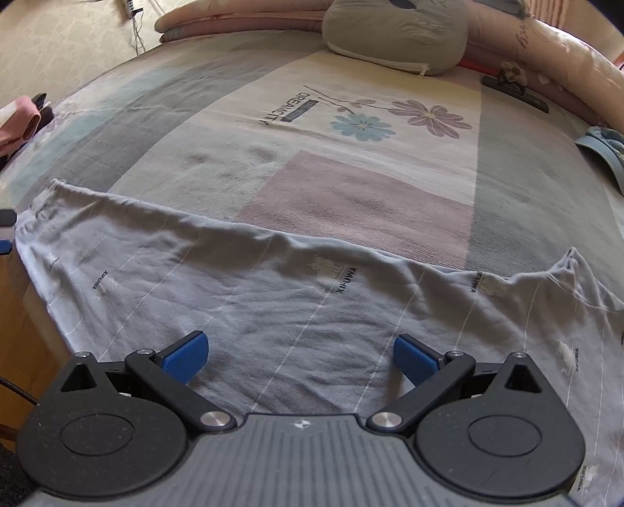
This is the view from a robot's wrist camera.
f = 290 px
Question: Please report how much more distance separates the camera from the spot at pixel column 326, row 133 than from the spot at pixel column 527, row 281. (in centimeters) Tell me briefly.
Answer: Just about 14 centimetres.

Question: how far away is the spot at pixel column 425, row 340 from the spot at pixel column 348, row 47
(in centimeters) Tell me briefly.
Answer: About 57 centimetres.

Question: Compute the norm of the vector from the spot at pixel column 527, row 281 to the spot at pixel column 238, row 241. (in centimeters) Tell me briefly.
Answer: Just about 20 centimetres.

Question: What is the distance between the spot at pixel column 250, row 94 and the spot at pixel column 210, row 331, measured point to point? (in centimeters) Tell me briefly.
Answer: I get 35 centimetres.

